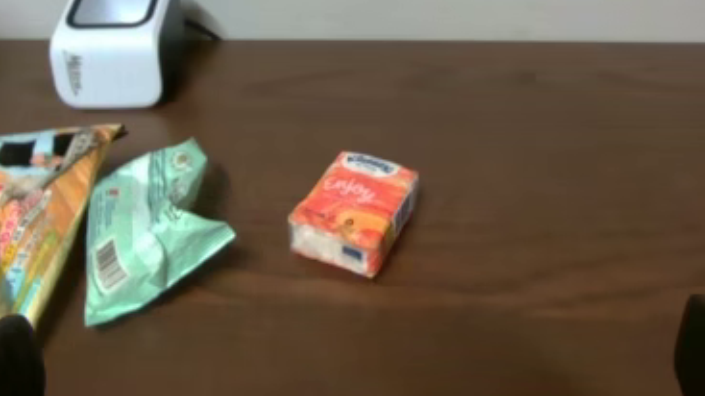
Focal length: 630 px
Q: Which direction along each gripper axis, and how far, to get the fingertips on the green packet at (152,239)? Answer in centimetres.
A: left by 9.8cm; down by 10.4cm; forward by 18.9cm
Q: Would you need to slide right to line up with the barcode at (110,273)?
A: no
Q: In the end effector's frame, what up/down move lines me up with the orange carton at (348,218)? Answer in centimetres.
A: down by 10.5cm
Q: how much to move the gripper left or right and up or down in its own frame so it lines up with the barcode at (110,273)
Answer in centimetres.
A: left by 11.8cm; down by 11.9cm
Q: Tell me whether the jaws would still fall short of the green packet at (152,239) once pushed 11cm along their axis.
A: yes
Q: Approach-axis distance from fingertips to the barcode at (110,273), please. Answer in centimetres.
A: roughly 18.1cm
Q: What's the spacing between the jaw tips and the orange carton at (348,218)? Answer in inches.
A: roughly 9.3in
